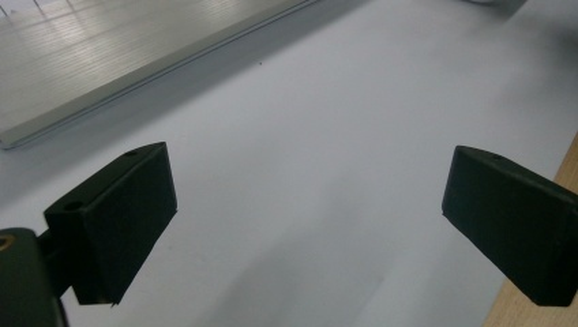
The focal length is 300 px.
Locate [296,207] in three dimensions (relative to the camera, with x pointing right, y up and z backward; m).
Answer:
(0.004, -0.025, -0.169)

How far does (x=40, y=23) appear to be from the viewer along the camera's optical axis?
0.828 ft

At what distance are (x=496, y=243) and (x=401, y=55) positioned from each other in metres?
0.229

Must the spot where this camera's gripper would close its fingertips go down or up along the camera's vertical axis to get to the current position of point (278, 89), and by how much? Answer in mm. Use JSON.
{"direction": "up", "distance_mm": 60}

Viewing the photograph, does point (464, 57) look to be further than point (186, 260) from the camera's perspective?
Yes

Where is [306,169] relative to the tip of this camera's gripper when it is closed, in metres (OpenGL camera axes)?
(0.001, -0.002, -0.074)

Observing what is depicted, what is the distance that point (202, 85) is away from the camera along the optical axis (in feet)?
0.762

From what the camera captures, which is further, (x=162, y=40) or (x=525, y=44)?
(x=525, y=44)

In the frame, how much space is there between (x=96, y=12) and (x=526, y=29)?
420 millimetres

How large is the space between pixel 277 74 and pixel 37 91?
0.170 m

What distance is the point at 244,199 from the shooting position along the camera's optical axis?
17.1 centimetres

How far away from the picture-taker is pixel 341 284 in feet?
0.472

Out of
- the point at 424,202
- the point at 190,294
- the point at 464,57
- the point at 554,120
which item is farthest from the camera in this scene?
the point at 464,57

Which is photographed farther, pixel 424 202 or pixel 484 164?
pixel 424 202

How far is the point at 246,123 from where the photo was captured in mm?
208

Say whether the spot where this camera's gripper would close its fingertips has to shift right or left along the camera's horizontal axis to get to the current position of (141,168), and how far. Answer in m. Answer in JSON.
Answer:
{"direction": "left", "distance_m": 0.049}

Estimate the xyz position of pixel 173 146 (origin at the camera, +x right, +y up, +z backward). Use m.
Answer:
(-0.076, 0.011, -0.194)

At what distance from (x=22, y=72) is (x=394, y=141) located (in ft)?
0.888

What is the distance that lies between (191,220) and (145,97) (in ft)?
0.376

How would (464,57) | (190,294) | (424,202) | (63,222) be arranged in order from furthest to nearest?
(464,57), (424,202), (190,294), (63,222)

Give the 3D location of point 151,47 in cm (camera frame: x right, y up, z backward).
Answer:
(-11.1, 9.4, -23.7)

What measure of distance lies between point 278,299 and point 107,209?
0.097 meters

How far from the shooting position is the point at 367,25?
29.7cm

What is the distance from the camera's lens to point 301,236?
15.8 cm

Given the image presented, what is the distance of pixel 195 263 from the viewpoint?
0.148m

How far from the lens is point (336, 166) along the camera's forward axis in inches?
7.37

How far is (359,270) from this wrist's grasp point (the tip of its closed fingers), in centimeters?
6.8
